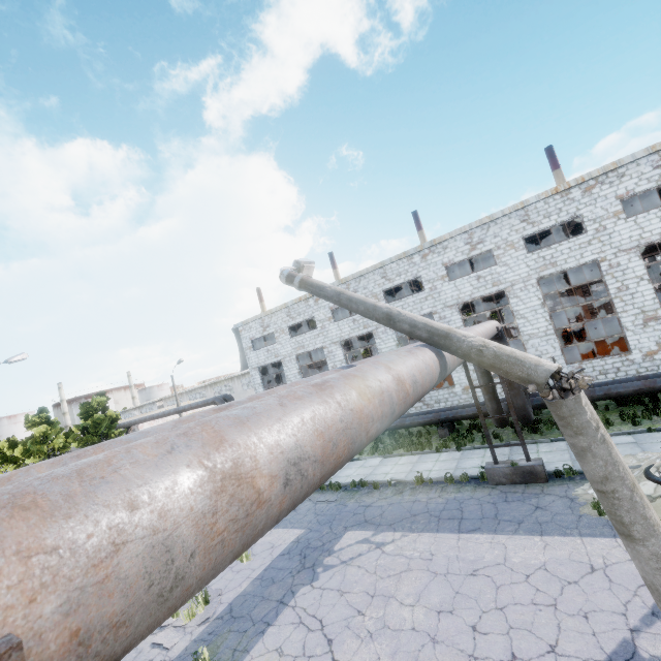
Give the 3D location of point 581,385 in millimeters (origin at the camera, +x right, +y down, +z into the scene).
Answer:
(2625, 577, 3449)

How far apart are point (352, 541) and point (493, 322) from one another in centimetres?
864

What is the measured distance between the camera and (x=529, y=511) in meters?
9.23

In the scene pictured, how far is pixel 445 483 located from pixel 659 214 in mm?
16819

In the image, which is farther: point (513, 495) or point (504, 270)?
point (504, 270)

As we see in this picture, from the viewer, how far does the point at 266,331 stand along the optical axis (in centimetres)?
2938

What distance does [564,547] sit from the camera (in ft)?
24.7

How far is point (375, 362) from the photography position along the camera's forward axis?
298cm

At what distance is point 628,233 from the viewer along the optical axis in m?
16.8

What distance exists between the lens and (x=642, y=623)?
543 centimetres

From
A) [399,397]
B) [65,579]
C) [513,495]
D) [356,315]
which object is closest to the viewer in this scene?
[65,579]

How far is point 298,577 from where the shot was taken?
9.19m

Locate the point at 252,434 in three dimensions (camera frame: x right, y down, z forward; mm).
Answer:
(-334, 445, 1417)

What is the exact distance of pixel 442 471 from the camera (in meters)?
13.5

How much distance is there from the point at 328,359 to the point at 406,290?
16.6m

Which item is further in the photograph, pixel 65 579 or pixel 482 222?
pixel 482 222

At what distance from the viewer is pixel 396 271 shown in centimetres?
2305

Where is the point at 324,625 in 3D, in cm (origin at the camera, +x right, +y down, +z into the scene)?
(-12, 648, 726)

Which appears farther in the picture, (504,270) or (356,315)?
(356,315)

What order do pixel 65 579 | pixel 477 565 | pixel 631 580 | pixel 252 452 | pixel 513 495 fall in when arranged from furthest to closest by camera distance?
pixel 513 495, pixel 477 565, pixel 631 580, pixel 252 452, pixel 65 579

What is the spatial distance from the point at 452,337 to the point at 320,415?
2.83 metres

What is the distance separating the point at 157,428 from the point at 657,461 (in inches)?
472

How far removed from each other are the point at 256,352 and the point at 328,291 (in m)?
26.2
